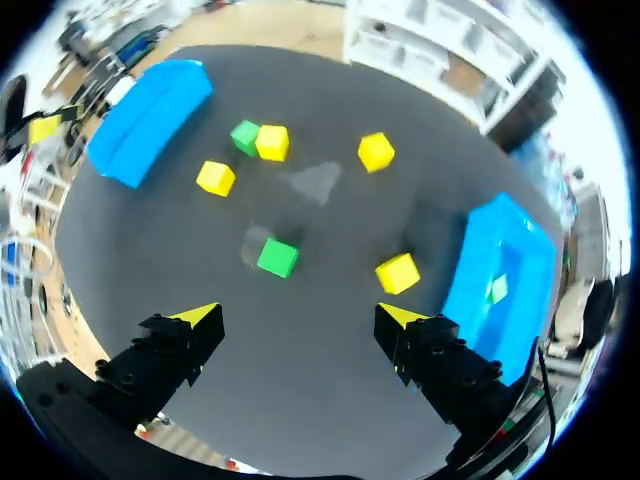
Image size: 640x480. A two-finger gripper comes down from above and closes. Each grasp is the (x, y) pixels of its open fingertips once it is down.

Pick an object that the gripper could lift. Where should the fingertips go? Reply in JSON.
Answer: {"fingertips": [[207, 205], [230, 159]]}

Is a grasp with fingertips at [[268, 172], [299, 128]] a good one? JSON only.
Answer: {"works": true}

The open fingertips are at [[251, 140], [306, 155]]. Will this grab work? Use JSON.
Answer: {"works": false, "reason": "finger_hits_object"}

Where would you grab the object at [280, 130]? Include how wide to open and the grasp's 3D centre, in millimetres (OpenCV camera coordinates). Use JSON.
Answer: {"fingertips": [[257, 172], [277, 123]], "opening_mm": 78, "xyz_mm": [-50, -109, 245]}

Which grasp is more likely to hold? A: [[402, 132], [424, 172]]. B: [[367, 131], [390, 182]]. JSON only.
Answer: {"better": "B", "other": "misses"}

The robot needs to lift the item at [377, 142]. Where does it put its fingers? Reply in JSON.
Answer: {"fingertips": [[362, 132], [389, 181]]}

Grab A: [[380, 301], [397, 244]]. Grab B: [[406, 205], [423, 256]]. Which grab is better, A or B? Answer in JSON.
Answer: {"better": "A", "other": "misses"}

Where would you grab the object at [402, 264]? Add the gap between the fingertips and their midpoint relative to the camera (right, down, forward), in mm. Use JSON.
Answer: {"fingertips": [[386, 249], [403, 297]], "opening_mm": 55, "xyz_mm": [92, 42, 206]}

